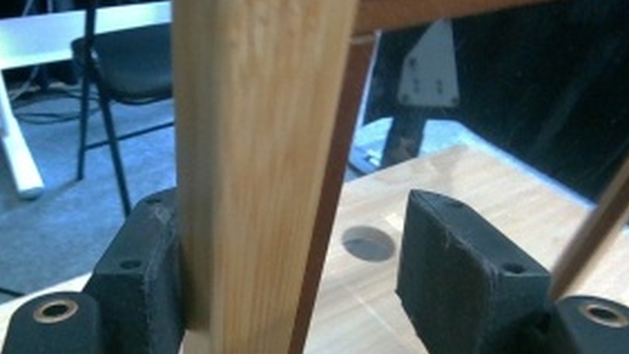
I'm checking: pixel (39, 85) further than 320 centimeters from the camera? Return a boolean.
False
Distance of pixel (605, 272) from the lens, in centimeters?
46.7 centimeters
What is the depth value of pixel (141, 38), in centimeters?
123.3 centimeters
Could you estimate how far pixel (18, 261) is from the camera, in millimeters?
1120 millimeters
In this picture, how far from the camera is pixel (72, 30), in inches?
58.4 inches
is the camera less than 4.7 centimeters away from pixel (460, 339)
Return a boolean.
False
